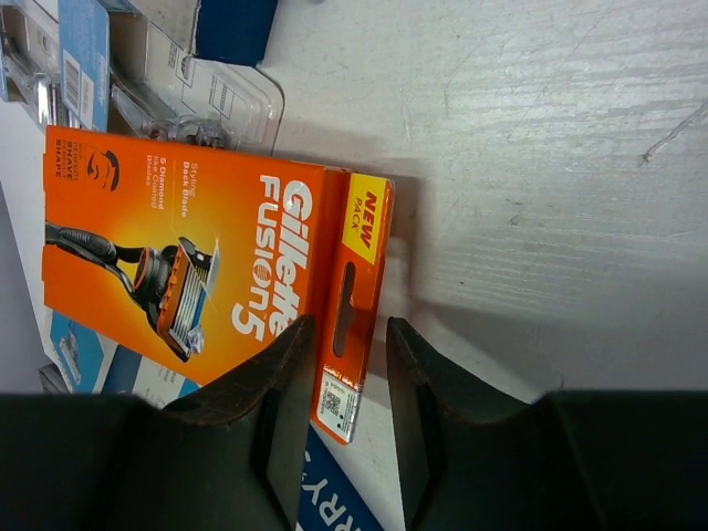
Would taping a card over the right half of the image leave the orange pack mostly uncovered? Answer: Yes
For someone facing the lens head-on, which arm, left or right, would have to reach across their body to touch the box at pixel (215, 30)? Answer: Left
